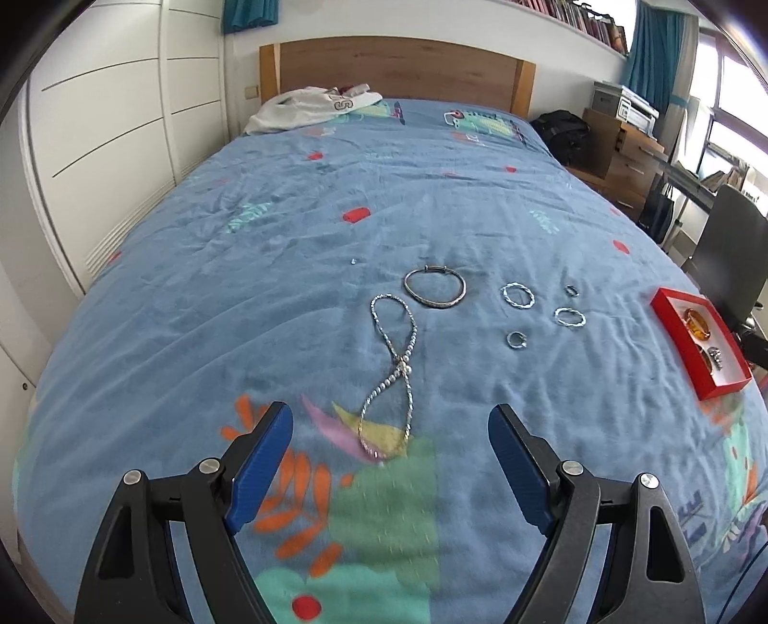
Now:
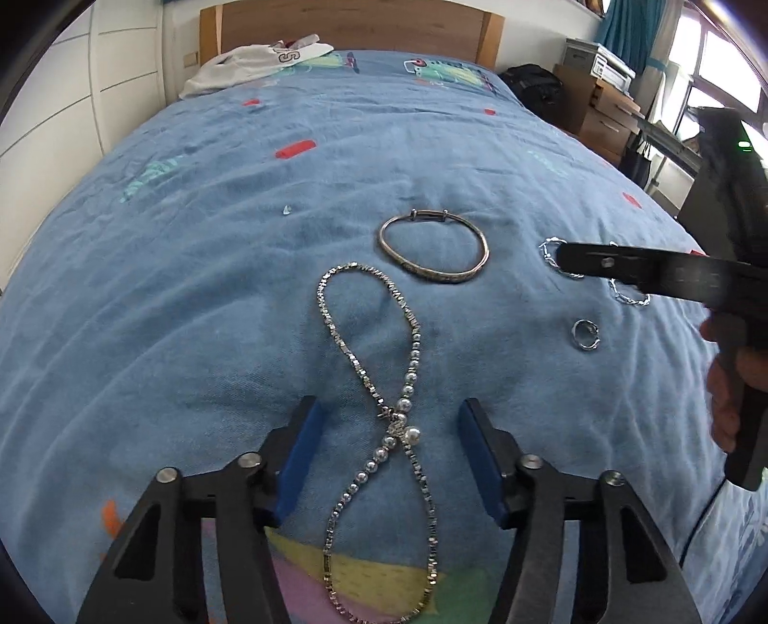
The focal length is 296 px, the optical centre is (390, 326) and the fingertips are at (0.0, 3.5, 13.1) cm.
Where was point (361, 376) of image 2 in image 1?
[388, 342]
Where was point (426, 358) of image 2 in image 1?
[419, 340]
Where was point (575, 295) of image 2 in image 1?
[515, 318]
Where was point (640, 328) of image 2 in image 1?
[567, 340]
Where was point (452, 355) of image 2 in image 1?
[432, 340]
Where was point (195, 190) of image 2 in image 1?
[293, 238]
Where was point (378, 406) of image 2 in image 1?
[394, 356]
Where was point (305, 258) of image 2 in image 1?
[364, 289]
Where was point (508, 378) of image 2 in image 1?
[460, 354]
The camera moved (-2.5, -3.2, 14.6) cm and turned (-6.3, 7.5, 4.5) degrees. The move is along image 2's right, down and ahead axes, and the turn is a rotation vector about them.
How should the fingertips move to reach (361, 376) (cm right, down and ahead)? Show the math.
Match in image 1: (388, 342)
Lens distortion: small
With the camera's turn undone = (388, 342) rotated by (6.3, -7.5, -4.5) degrees = (349, 311)
Disparity in y = 311 - 376 = -65 px
Pixels from centre = 311 - 326 = -15 px
Depth = (focal length * move down - pixels from centre * move ahead) / disparity = (296 * (-3.2) - (-15) * 14.6) / (-65) = (-947.2 - (-219)) / (-65) = -728.2 / (-65) = 11.2 cm
Right of the camera = (x - centre x) * depth / focal length = (361 - 390) * 11.2 / 296 = -1.1 cm
Down from the camera = (y - centre y) * depth / focal length = (376 - 326) * 11.2 / 296 = 1.9 cm
From the fingertips = (right, down, depth) - fingertips = (-1.1, 1.9, 11.2) - (0.0, 3.5, 13.1) = (-1.1, -1.6, -1.9) cm
Between the fingers? no
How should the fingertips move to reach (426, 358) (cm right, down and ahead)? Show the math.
Match in image 1: (419, 340)
Lens distortion: small
With the camera's turn undone = (419, 340) rotated by (6.3, -7.5, -4.5) degrees = (380, 307)
Disparity in y = 307 - 358 = -51 px
Pixels from centre = 307 - 326 = -19 px
Depth = (focal length * move down - pixels from centre * move ahead) / disparity = (296 * (-3.2) - (-19) * 14.6) / (-51) = (-947.2 - (-277.4)) / (-51) = -669.8 / (-51) = 13.1 cm
Right of the camera = (x - centre x) * depth / focal length = (426 - 390) * 13.1 / 296 = 1.6 cm
Down from the camera = (y - centre y) * depth / focal length = (358 - 326) * 13.1 / 296 = 1.4 cm
From the fingertips = (right, down, depth) - fingertips = (1.6, 1.4, 13.1) - (0.0, 3.5, 13.1) = (1.6, -2.1, 0.0) cm
Between the fingers? no
